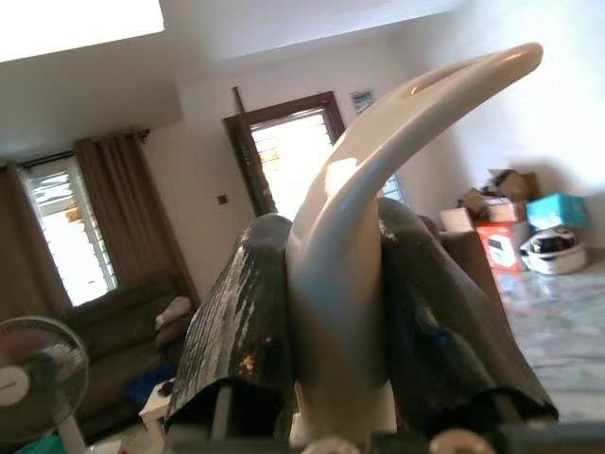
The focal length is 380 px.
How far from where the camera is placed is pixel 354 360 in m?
0.070

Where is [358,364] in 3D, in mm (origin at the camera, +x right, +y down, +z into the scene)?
(10, 26, 71)

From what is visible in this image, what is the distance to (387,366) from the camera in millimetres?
70

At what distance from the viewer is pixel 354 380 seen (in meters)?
0.072

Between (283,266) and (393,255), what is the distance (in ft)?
0.064

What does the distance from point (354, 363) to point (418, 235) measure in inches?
1.04

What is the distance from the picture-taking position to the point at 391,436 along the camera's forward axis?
0.237ft

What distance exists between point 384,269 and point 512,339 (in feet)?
0.092

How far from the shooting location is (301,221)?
0.071 metres

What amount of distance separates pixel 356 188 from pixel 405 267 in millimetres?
16

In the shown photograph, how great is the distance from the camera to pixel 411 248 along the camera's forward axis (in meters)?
0.066

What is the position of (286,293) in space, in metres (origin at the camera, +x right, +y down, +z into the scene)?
(-0.003, 0.013, 0.068)

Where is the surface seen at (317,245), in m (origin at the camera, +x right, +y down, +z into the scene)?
(0.002, 0.004, 0.064)

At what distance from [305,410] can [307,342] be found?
2.0 centimetres

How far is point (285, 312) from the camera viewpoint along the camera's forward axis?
0.063m

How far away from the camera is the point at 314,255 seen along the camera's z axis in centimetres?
6.4

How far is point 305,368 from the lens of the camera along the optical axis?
0.073 metres
